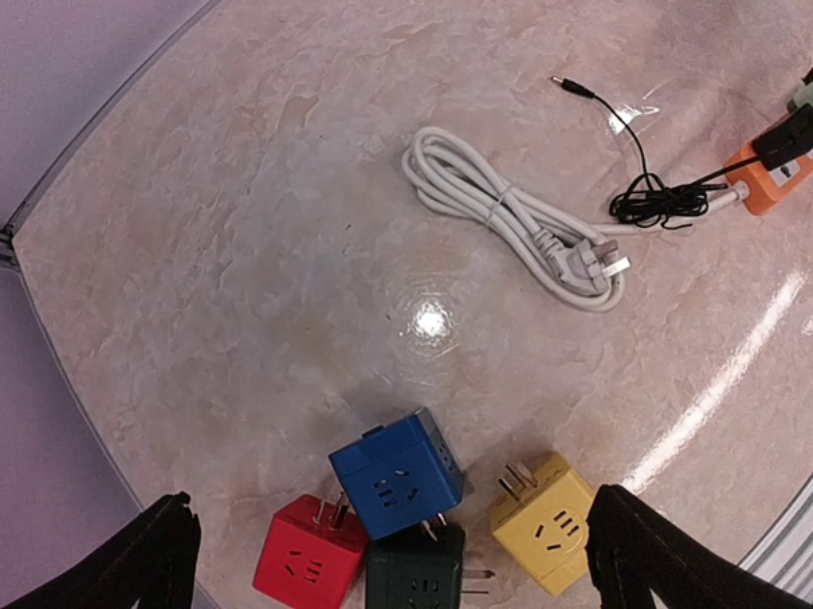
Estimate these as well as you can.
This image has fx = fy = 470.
Based on the wrist camera, what up or down move of the end effector aligns it with the plug at [317, 542] (mm)? -> To line the gripper up with the plug at [317, 542] in its own frame, it must move 162 mm down.
Which way, and how far, should the hand shift sideways to be centered on the plug at [317, 542] (mm)? -> Measured left/right from the fingertips, the plug at [317, 542] sits 41 mm left.
How far does the hand have to reach forward to get level with the plug at [317, 542] (mm)? -> The plug at [317, 542] lies ahead of the gripper tips, along the gripper axis, by 99 mm.
